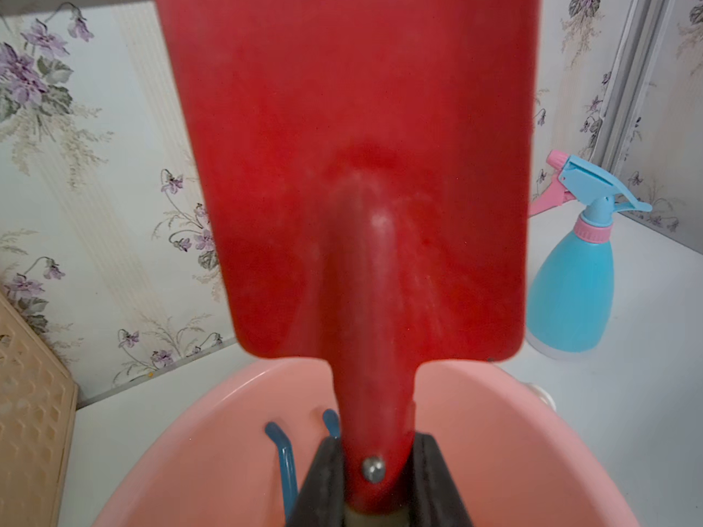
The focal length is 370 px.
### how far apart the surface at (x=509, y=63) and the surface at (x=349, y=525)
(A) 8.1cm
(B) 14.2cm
A

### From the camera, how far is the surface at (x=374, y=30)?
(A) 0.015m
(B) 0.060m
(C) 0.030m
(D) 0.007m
B

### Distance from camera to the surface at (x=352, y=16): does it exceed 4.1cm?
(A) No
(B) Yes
B

